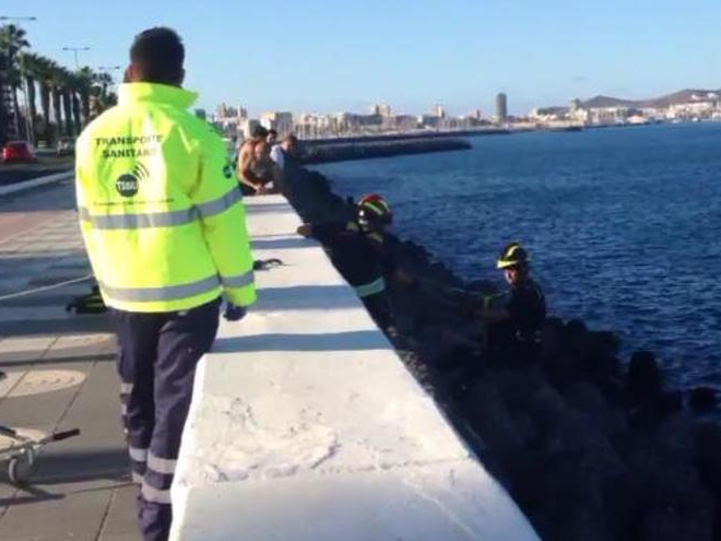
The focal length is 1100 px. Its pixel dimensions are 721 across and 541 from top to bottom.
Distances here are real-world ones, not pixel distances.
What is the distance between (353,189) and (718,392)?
183 feet

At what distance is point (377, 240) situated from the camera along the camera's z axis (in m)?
8.84

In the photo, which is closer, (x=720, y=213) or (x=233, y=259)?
(x=233, y=259)

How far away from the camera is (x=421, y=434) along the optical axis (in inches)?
141

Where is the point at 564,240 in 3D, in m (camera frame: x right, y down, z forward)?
(6.95, -1.01, 37.54)

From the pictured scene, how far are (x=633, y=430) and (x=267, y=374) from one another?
8.83 metres

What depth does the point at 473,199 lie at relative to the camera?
197 ft

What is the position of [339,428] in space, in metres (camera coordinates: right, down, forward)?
(-0.07, 0.53, 3.70)

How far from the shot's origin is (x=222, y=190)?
398cm

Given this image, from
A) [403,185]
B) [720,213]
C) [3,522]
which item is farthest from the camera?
[403,185]

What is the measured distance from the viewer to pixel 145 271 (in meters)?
4.02

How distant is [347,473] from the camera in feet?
10.8

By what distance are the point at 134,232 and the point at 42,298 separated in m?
7.35

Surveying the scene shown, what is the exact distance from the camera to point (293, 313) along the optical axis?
5.94 metres

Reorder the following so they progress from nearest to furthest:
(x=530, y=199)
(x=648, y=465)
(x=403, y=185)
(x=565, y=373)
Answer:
(x=648, y=465), (x=565, y=373), (x=530, y=199), (x=403, y=185)

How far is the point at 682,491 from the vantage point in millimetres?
9641

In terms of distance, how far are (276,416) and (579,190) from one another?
2534 inches

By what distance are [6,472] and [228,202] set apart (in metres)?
2.23

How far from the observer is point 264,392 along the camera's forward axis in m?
4.22

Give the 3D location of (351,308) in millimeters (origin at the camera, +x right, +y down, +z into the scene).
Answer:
(-51, 209, 6029)

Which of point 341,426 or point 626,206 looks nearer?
point 341,426

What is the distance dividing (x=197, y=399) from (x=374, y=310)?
4.77 meters

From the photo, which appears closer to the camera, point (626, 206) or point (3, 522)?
point (3, 522)
